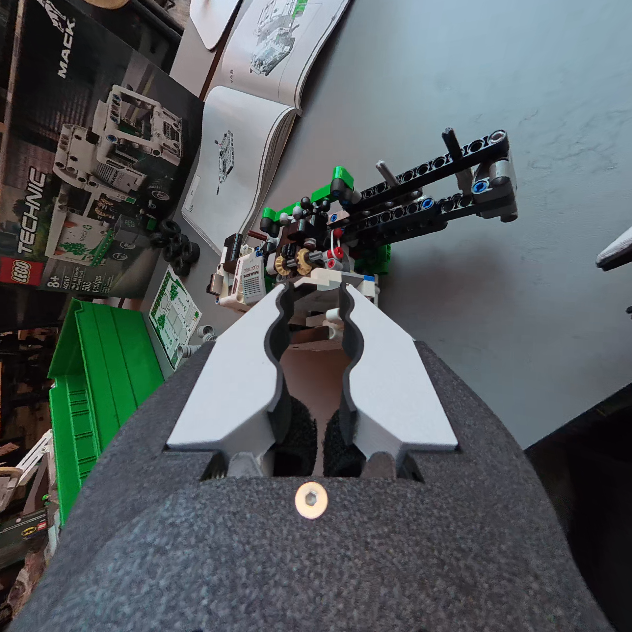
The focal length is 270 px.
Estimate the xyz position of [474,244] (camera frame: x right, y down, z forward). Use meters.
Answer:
(0.108, -0.049, 0.180)

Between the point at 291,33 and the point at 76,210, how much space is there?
0.359 m

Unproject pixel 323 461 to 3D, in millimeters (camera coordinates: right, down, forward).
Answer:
(7, 135, 246)

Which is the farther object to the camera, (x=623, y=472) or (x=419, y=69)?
(x=419, y=69)

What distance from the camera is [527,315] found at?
6.34 inches

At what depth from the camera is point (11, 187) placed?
12.78 inches

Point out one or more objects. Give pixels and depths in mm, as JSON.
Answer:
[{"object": "open instruction booklet", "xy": [239, 154], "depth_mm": 324}, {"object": "green bin", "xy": [99, 376], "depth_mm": 370}, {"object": "sticker sheet", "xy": [172, 314], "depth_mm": 436}, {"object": "half-built lego truck", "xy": [307, 246], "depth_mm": 161}]

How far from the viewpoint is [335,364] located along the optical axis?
24.2 cm

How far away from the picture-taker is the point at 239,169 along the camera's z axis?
32.9cm

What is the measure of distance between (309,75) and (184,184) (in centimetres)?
26.4

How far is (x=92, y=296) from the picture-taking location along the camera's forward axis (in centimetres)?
47.9

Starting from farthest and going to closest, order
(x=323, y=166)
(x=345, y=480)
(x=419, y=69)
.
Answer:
(x=323, y=166) → (x=419, y=69) → (x=345, y=480)

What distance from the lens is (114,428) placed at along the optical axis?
0.337 metres

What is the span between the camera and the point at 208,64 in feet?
1.369

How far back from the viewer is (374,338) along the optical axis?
0.319 feet

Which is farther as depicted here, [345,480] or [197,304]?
[197,304]

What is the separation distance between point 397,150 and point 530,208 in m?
0.110

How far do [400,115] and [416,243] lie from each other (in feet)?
0.363
